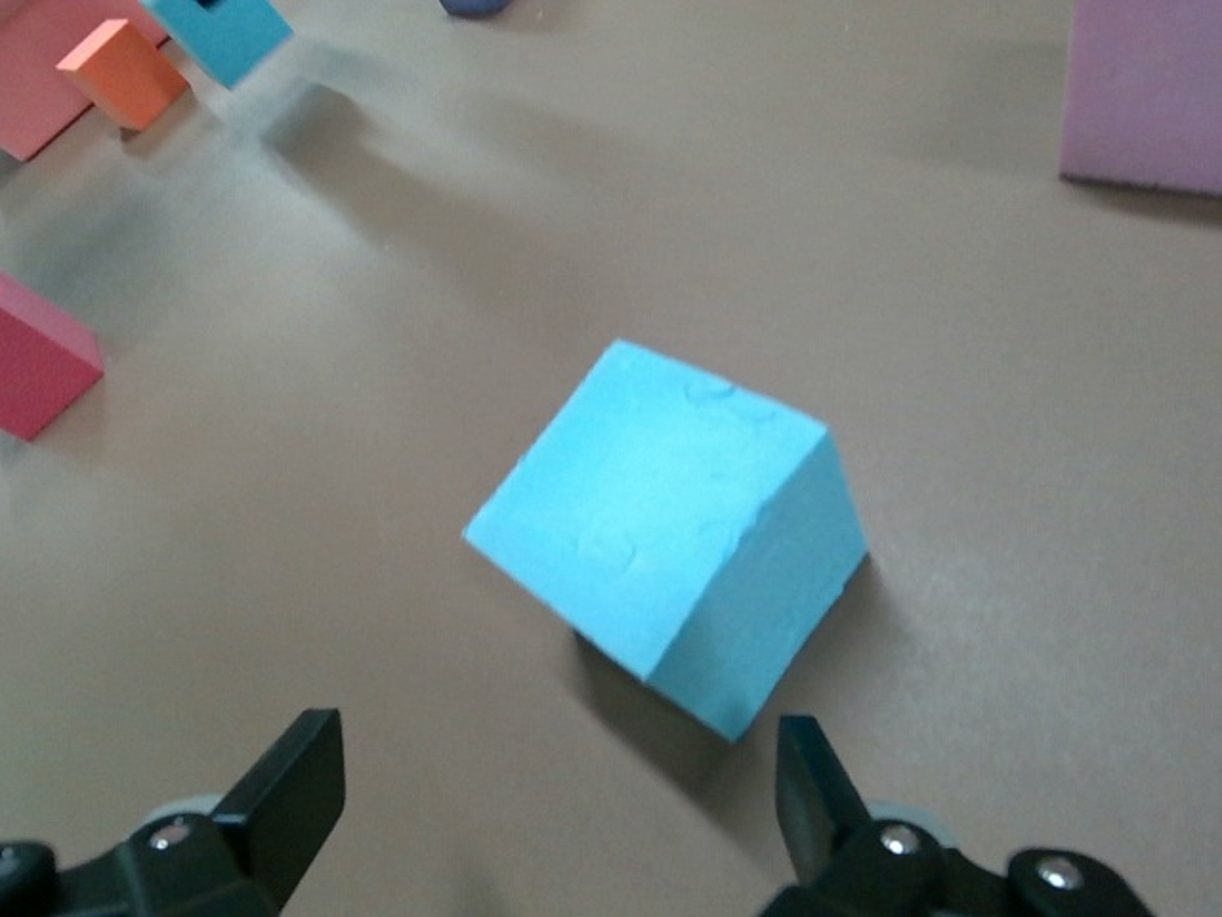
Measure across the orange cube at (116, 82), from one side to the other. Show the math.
Physical size ≈ 7.1 cm
Edges: (96, 103), (154, 45)
Apparent size = sqrt((154 - 96)^2 + (103 - 45)^2) = 82 px
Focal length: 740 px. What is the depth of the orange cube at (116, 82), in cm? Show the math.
Depth = focal length * physical size / apparent size = 740 * 7.1 / 82 = 64.1 cm
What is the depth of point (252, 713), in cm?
25.1
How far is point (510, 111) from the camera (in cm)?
39.1
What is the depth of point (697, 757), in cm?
18.3
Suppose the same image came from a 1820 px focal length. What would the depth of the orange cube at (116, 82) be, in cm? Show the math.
Depth = focal length * physical size / apparent size = 1820 * 7.1 / 82 = 157.6 cm
